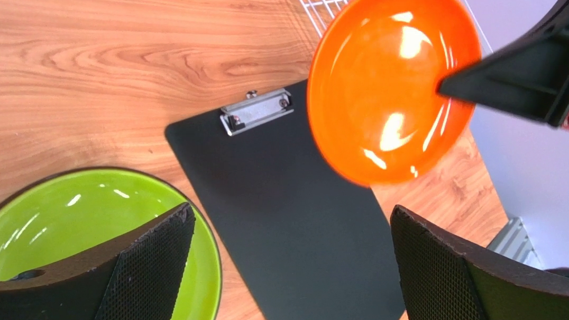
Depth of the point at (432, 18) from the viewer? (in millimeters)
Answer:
254 millimeters.
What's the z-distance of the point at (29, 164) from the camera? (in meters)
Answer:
0.234 meters.
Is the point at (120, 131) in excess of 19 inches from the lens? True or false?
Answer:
False.
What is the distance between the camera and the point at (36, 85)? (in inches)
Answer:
9.9 inches.
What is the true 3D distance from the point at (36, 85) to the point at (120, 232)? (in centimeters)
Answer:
12.3 centimeters.
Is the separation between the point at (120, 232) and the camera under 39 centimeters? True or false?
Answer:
True.
